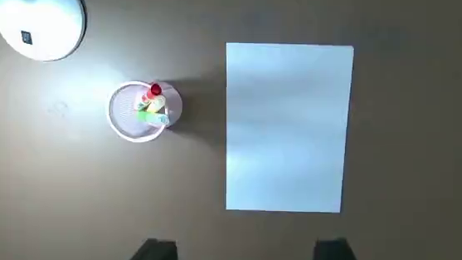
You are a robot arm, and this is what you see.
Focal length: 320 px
### Give the depth of the white paper sheet at x=288, y=128 relative to the camera. (in cm) Round it. Format: JSON
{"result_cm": 56}

### How long is the white paper sheet at x=288, y=128 from one end to the other? (in cm) Round it. Format: JSON
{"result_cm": 30}

### Does the white paper sheet at x=288, y=128 measure wider than 44 cm across? Format: JSON
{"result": false}

